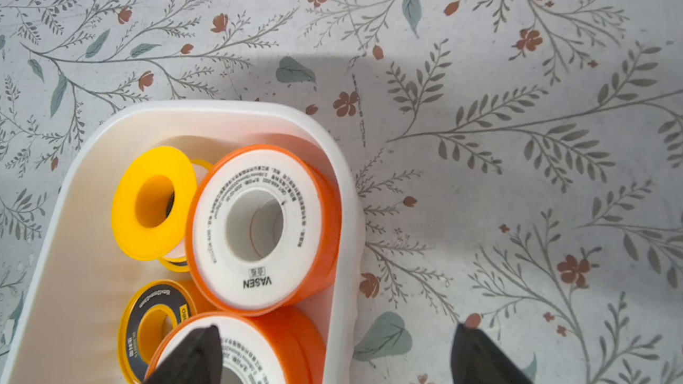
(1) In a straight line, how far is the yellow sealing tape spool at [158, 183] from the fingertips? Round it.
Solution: 6 inches
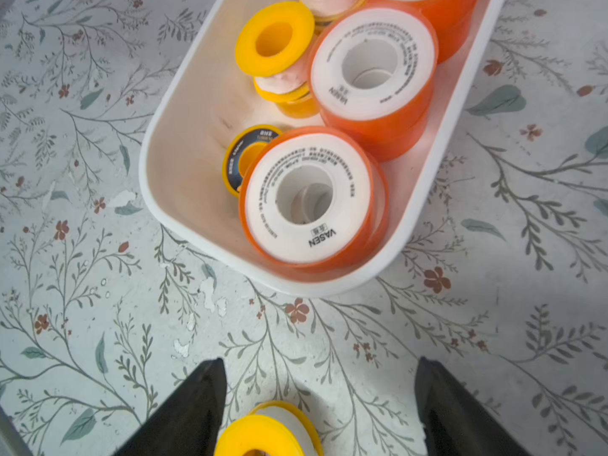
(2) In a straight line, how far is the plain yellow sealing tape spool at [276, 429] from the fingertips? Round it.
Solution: 3 inches
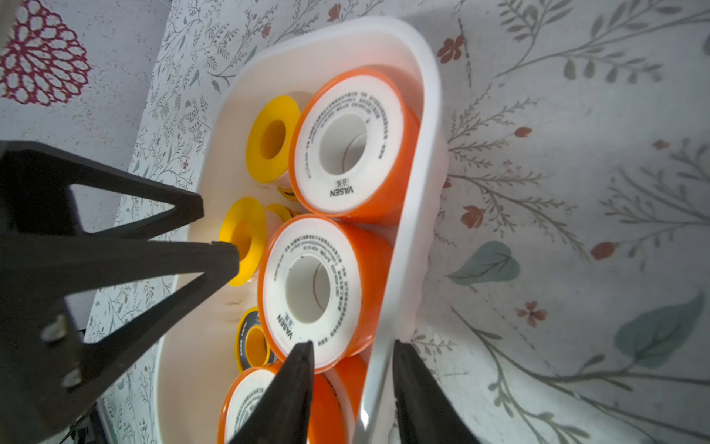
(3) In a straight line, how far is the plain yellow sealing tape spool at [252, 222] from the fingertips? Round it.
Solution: 4 inches
